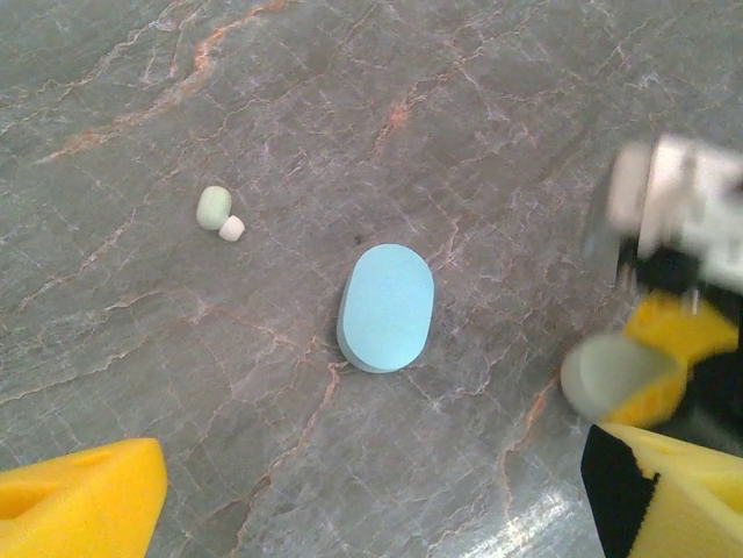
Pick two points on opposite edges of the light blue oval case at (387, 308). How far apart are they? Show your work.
Physical size ≈ 4.2 cm
Opposite edges: (342, 300), (431, 317)
Size in the image = √((431 - 342)² + (317 - 300)²) = 91 px
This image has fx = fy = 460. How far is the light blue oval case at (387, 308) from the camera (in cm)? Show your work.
Distance from the camera = focal length × physical size / size in the image = 460 × 4.2 / 91 = 21.2 cm
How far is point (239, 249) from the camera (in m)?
0.22
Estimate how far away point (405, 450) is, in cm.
21.3
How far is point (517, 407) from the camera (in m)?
0.23
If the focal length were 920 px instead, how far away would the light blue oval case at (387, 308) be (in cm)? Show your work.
Distance from the camera = focal length × physical size / size in the image = 920 × 4.2 / 91 = 42.5 cm
